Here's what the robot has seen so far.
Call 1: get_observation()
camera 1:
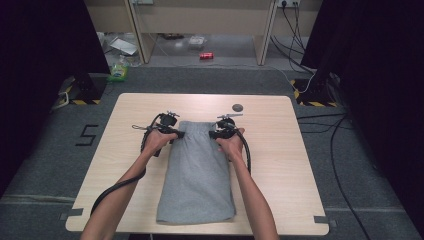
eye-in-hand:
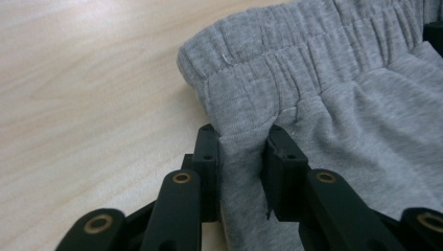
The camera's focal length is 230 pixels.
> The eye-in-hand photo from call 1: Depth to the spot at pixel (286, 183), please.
around 0.072 m
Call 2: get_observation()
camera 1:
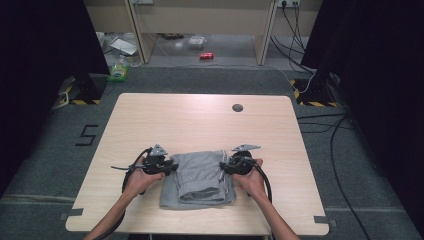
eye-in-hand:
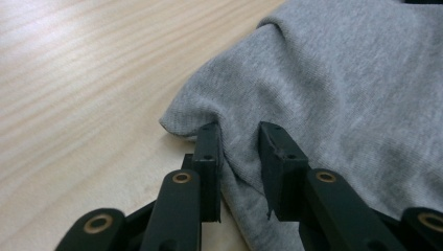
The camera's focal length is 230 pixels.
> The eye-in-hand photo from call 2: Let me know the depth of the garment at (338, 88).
around 0.129 m
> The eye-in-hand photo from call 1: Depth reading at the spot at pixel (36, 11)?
around 0.131 m
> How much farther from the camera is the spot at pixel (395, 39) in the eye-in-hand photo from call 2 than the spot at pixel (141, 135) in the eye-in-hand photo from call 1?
0.052 m
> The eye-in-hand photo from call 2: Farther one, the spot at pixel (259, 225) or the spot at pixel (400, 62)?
the spot at pixel (400, 62)
